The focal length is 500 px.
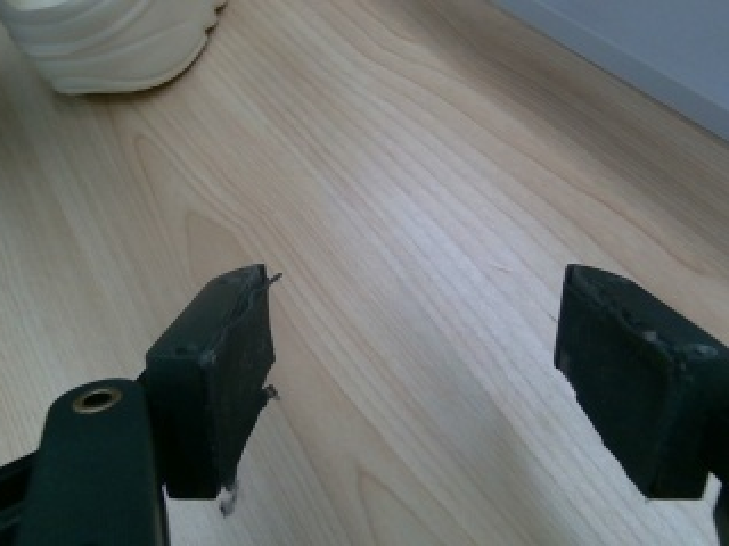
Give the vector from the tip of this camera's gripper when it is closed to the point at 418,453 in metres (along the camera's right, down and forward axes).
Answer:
(0.006, 0.050, 0.042)

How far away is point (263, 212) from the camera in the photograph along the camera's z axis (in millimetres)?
205

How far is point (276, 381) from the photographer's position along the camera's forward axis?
0.569ft

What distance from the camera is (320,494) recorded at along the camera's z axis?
15.5 centimetres

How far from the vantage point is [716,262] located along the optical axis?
0.531 ft

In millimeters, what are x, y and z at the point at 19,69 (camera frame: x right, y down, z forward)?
(-193, -114, 279)

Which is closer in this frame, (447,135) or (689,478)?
(689,478)

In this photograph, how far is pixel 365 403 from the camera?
6.47 inches

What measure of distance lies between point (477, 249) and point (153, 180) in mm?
146

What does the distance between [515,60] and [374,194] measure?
0.294ft

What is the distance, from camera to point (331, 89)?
0.746 ft

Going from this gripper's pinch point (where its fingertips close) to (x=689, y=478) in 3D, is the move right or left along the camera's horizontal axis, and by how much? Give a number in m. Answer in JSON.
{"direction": "right", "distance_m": 0.036}

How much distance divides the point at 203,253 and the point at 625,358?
165 millimetres

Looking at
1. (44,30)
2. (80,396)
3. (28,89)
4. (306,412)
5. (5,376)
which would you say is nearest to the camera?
(80,396)

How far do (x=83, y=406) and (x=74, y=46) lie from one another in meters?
0.22

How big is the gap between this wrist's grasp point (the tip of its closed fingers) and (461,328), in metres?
0.06

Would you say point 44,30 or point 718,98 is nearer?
point 718,98

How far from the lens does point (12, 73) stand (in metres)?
0.28

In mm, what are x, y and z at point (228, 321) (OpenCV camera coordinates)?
(-21, 8, 78)

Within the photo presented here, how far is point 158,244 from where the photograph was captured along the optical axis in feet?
0.68

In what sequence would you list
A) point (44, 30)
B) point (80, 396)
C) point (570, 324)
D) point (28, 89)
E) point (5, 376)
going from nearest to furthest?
point (80, 396)
point (570, 324)
point (5, 376)
point (44, 30)
point (28, 89)

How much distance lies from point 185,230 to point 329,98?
87mm

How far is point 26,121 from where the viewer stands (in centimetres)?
25.8

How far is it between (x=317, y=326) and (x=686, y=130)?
0.518 ft

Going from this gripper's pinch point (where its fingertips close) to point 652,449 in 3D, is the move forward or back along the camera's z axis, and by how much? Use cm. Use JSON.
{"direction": "back", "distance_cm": 4.0}

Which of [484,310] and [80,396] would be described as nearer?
[80,396]

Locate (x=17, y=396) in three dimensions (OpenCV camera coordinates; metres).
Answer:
(-0.133, 0.047, 0.191)
